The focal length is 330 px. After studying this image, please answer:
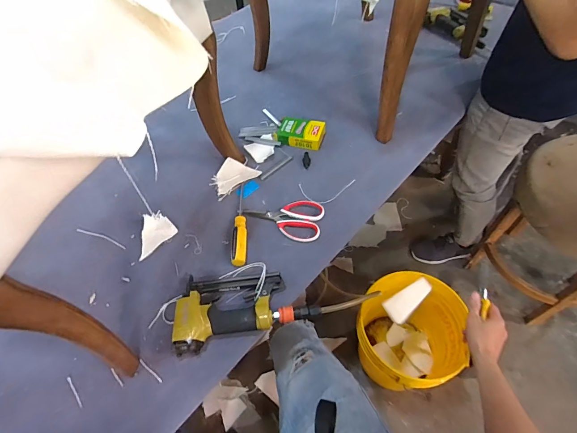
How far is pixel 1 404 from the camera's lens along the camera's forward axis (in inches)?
21.43

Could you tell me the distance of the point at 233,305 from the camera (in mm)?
623

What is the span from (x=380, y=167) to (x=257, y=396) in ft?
3.084

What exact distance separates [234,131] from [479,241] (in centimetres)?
107.4

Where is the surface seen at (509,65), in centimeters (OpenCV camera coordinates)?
(51.2, -34.8, 76.4)

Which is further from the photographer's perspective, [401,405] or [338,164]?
[401,405]

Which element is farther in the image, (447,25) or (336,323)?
(336,323)

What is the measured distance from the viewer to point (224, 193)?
785 mm

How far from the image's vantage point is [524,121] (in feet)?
2.548

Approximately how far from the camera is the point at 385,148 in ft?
2.767

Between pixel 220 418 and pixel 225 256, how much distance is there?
81.2cm

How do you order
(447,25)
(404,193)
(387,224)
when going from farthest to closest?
(404,193)
(387,224)
(447,25)

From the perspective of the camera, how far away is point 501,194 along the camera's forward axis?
146.4 cm

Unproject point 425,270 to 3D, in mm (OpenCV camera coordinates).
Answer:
(615, 243, 1488)

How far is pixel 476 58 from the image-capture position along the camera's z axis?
101.1 cm

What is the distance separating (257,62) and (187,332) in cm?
85.8

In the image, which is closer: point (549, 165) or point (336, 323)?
point (549, 165)

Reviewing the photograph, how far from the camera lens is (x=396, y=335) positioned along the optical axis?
4.234ft

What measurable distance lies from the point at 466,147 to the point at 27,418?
1141 millimetres

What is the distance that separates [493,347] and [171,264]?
63.2cm

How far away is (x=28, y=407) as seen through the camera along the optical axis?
0.540 meters

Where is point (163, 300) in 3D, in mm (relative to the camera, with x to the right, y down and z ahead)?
(-239, 162, 635)

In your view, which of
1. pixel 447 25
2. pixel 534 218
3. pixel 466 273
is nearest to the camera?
pixel 534 218
